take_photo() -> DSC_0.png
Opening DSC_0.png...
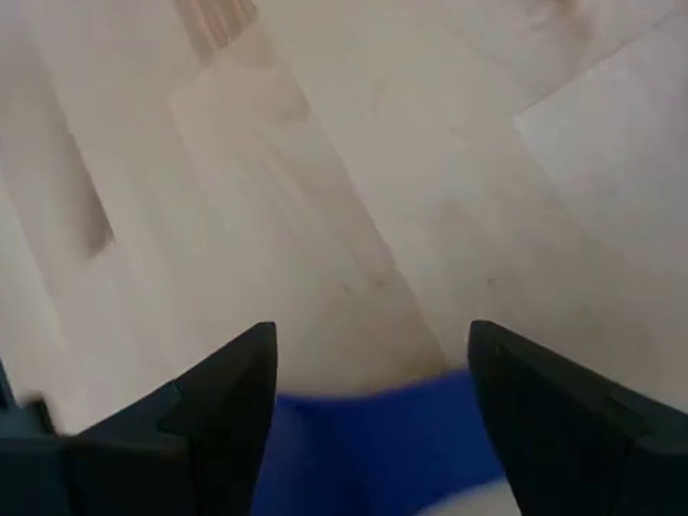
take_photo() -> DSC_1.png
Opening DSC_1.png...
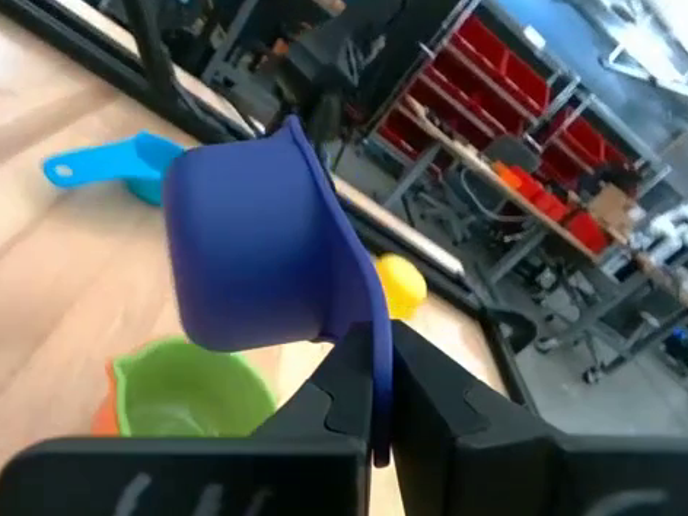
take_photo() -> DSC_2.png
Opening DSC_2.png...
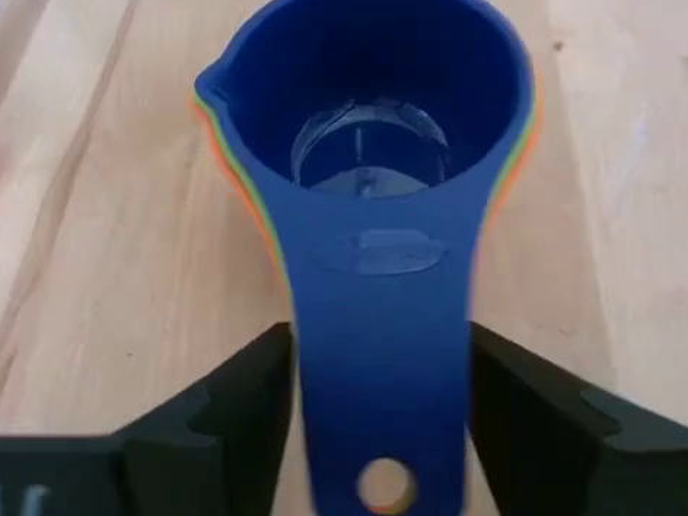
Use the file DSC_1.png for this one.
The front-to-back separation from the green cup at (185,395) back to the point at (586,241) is 312 centimetres.
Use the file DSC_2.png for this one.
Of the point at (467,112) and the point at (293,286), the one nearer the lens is the point at (293,286).
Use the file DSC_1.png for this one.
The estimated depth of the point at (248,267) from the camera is 13 centimetres.
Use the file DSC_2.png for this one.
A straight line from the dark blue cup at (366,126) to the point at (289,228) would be 7 centimetres long.
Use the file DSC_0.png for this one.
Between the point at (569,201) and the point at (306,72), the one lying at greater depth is the point at (306,72).
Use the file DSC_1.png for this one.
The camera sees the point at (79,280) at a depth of 28 centimetres.
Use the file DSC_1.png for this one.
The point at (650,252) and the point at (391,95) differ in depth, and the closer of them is the point at (650,252).
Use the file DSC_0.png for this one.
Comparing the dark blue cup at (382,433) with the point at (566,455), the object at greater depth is the dark blue cup at (382,433).
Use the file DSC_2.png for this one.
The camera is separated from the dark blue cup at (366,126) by 15 centimetres.
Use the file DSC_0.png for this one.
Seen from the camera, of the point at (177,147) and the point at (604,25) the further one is the point at (177,147).
